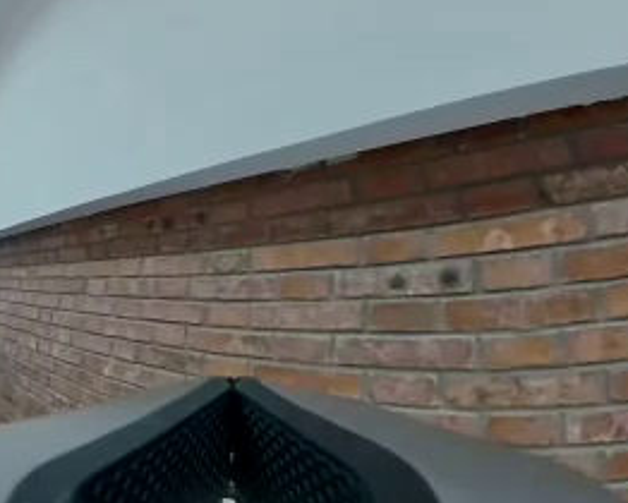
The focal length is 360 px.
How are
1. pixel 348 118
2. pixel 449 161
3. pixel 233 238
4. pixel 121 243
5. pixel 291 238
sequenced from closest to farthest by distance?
1. pixel 348 118
2. pixel 449 161
3. pixel 291 238
4. pixel 233 238
5. pixel 121 243

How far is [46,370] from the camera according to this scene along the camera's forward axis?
41.97 inches

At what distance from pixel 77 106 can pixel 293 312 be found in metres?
0.94

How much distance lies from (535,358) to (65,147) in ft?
4.15

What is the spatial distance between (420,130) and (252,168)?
1.021 ft

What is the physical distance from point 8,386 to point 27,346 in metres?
0.30

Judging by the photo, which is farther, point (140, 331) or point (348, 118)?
point (140, 331)

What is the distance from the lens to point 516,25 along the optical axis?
42.2cm

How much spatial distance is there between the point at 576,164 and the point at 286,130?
1.504 ft

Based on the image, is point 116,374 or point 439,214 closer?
point 439,214

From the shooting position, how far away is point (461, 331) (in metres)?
0.56

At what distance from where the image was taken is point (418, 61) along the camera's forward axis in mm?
481

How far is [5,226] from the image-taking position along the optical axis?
1.10m

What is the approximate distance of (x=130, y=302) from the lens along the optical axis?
35.30 inches

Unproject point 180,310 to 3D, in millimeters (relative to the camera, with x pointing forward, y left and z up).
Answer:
(810, 308, -143)

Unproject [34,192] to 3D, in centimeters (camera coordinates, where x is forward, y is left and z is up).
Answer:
(99.9, 95.1, 18.7)

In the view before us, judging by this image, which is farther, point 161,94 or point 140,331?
point 140,331

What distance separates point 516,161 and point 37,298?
5.111ft

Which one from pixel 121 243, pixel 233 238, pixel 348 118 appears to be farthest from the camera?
pixel 121 243

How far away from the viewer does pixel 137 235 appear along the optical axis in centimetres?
91.7

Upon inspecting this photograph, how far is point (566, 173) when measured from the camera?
50.8 centimetres

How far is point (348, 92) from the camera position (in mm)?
527

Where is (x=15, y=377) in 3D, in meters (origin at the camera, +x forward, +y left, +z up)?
(1.183, 1.223, -0.576)
